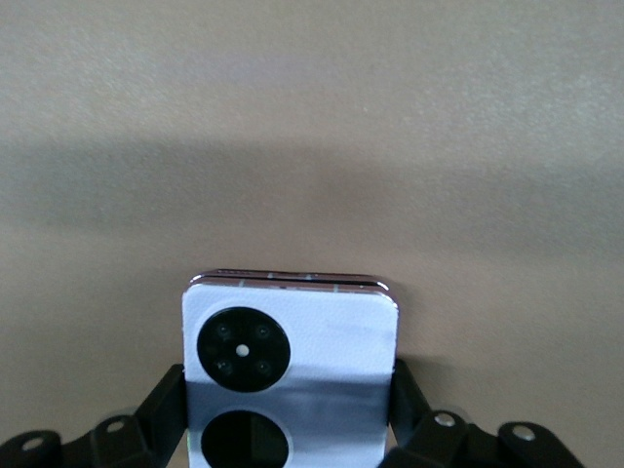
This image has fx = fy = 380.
Let me know the depth of the phone at column 290, row 366.
around 124 millimeters
camera to the surface at column 546, row 79 distance pls
around 115 millimeters
Can you measure the phone at column 290, row 366 to the surface at column 546, row 79?
around 121 millimeters
